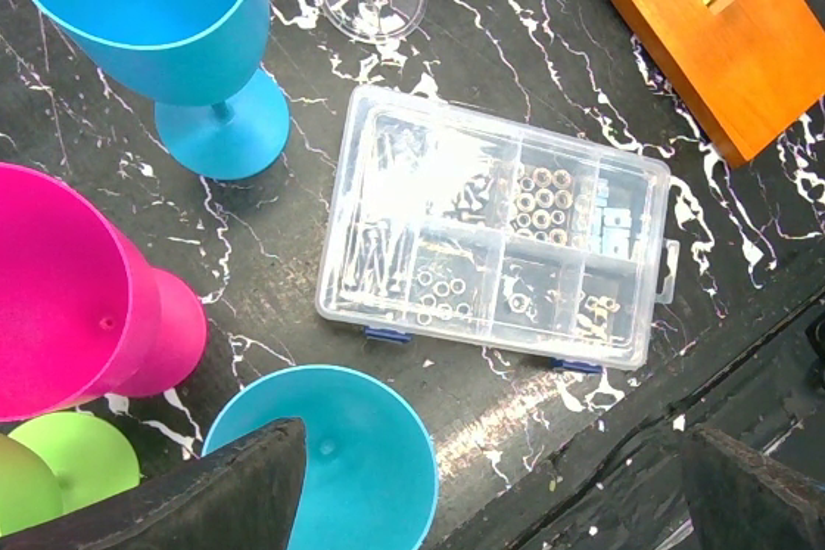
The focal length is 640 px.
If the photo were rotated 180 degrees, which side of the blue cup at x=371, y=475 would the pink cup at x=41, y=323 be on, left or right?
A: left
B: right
B
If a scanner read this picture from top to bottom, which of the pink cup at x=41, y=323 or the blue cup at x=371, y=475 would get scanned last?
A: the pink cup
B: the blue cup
B
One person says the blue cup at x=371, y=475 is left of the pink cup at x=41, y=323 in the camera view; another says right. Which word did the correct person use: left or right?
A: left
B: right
B
